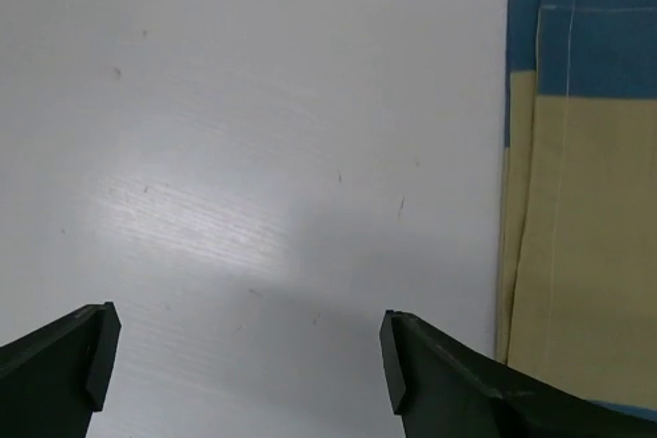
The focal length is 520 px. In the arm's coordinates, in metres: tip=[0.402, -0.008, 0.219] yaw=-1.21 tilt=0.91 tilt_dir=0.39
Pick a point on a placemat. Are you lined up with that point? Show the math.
Placemat: pixel (598, 204)
Spot straight below the gripper: (268, 294)
Offset right in the picture ≈ 0.214 m
Offset up in the picture ≈ 0.060 m
Picture right, in the arm's axes = (cos(yaw), sin(yaw)) = (cos(-1.21), sin(-1.21)) = (0.353, -0.936)
Picture up, in the arm's axes = (-sin(yaw), cos(yaw)) = (0.936, 0.353)
Move = offset right × picture right + offset up × picture up = 0.214 × (0.353, -0.936) + 0.060 × (0.936, 0.353) = (0.132, -0.179) m
New position = tip + move = (0.402, -0.008) + (0.132, -0.179) = (0.534, -0.187) m
Distance to move = √(0.132² + (-0.179)²) = 0.222 m
Lined up (within 0.02 m)? 0.222 ≥ 0.02, so no
